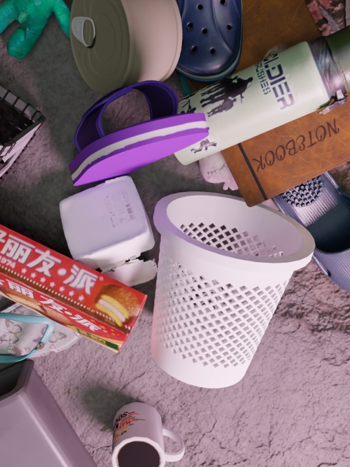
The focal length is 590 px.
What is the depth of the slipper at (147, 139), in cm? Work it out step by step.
Edge pixels: (71, 173), (205, 114)
Real size across the line of sight ≈ 16.5 cm
Size in pixels = √((205 - 71)² + (173 - 114)²) = 146 px
Depth = focal length · real size / size in pixels = 590 · 16.5 / 146 = 66.7 cm
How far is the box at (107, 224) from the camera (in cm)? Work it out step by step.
Edge pixels: (98, 184), (133, 286)
Real size across the line of sight ≈ 14.5 cm
Size in pixels = √((133 - 98)² + (286 - 184)²) = 108 px
Depth = focal length · real size / size in pixels = 590 · 14.5 / 108 = 79.2 cm
